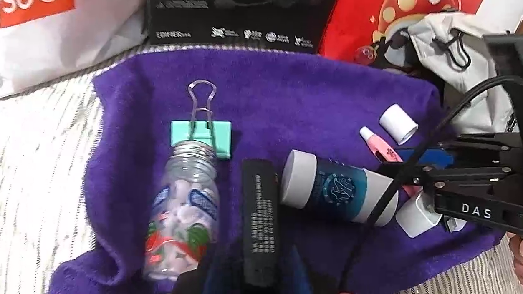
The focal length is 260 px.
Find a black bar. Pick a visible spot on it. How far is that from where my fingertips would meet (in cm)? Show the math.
Where the fingertips would meet: at (255, 252), depth ≈ 13.1 cm
Black bar: at (258, 225), depth ≈ 13.5 cm
Forward = object depth - fingertip depth = 13.5 - 13.1 = 0.4 cm
Right of the fingertips ≈ 0.2 cm
Down from the fingertips ≈ -1.4 cm
Straight-line distance = √(forward² + right² + down²) = √(0.4² + 0.2² + (-1.4)²) = 1.5 cm
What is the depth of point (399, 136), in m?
0.213
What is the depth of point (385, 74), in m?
0.237
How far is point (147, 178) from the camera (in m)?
0.157
